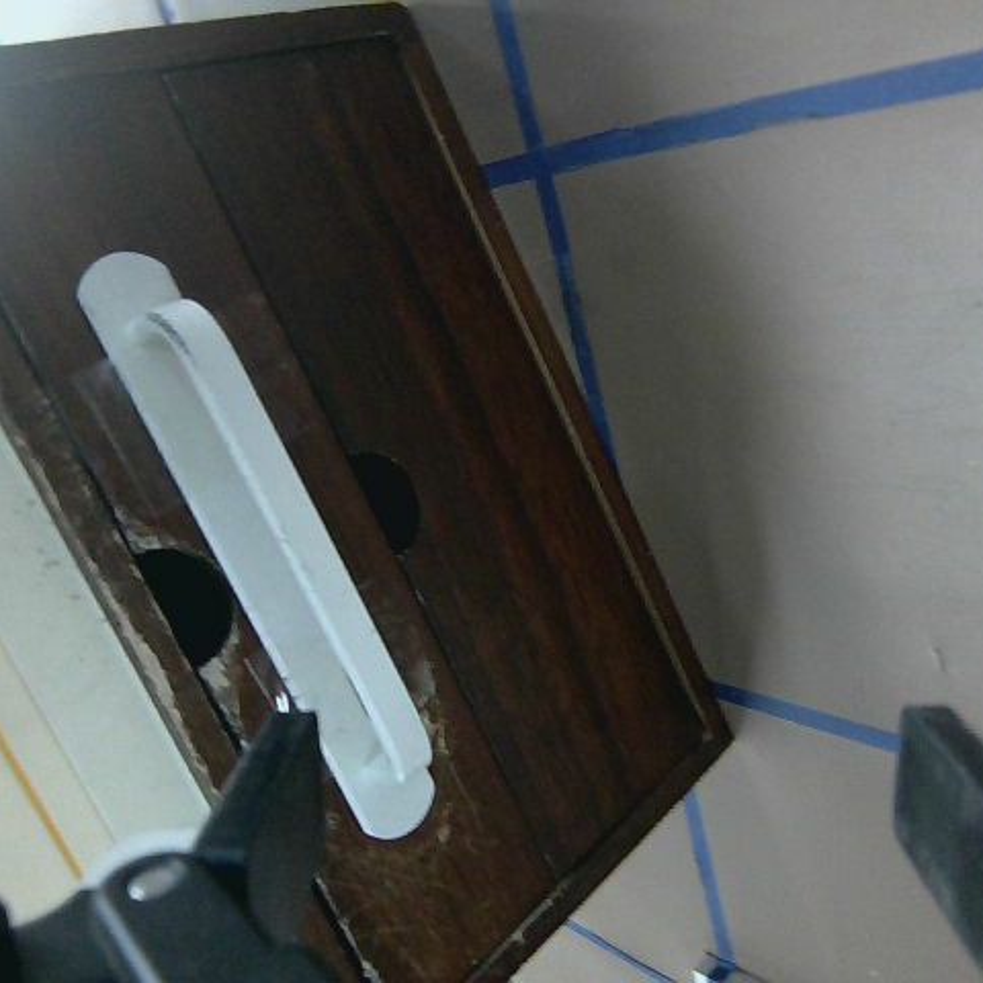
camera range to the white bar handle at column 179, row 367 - 28.3 cm
